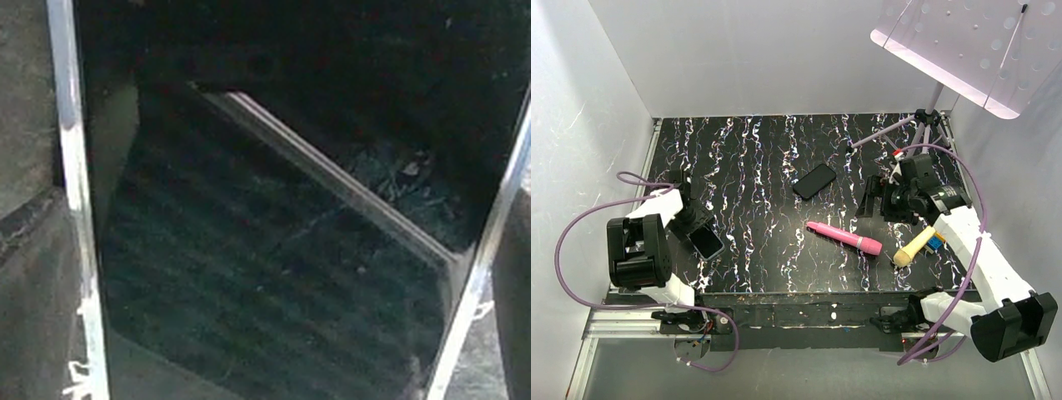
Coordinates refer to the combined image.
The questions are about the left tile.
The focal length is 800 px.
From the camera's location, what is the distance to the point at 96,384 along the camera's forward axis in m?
0.171

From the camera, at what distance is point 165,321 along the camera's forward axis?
15.7cm

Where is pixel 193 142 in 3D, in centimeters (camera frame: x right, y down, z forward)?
(-1.1, -0.9, 12.7)

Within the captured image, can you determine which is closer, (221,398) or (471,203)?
(471,203)

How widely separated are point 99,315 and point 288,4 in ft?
0.247

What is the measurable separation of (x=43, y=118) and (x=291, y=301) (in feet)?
0.184

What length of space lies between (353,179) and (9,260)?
0.055 m

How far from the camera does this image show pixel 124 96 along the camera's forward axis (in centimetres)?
12.1

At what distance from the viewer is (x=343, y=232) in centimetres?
14.0

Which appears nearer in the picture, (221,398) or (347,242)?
(347,242)

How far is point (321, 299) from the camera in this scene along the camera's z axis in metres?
0.152

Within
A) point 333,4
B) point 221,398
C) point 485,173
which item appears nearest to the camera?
point 333,4

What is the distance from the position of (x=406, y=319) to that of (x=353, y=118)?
5.1 centimetres

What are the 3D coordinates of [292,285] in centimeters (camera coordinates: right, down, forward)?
(0.5, 1.5, 14.9)

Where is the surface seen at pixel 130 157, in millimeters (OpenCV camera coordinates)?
(-22, -7, 129)

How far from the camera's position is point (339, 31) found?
0.371 feet

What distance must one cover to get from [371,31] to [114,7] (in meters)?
0.037

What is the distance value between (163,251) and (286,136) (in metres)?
0.034

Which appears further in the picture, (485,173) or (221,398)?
(221,398)

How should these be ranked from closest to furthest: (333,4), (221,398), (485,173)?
1. (333,4)
2. (485,173)
3. (221,398)

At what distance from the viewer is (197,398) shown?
0.573ft

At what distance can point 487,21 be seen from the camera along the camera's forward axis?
0.111 metres

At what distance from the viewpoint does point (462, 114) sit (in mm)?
122
